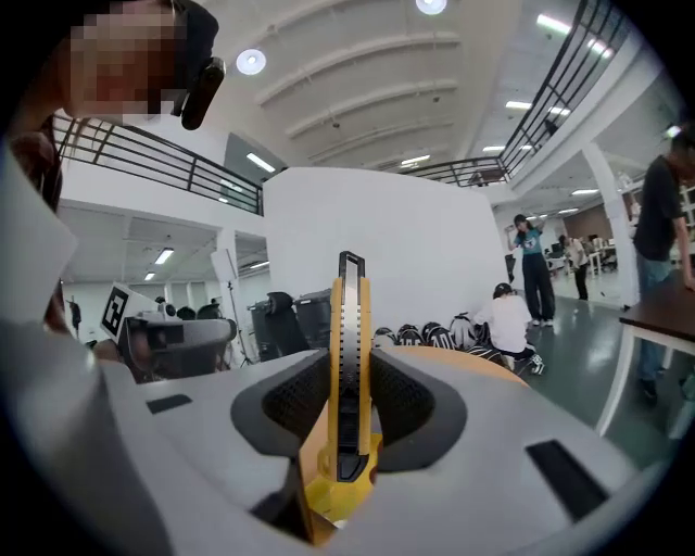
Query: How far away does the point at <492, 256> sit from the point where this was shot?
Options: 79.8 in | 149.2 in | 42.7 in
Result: 79.8 in
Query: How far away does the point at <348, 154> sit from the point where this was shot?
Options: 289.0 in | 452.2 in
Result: 289.0 in
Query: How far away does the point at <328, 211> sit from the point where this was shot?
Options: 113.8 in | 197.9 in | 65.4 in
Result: 113.8 in
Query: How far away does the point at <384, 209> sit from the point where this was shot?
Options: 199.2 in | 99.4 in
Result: 99.4 in
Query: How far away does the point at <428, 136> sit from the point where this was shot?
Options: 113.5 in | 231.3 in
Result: 231.3 in
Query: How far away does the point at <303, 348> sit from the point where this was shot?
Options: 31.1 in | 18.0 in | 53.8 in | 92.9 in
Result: 53.8 in
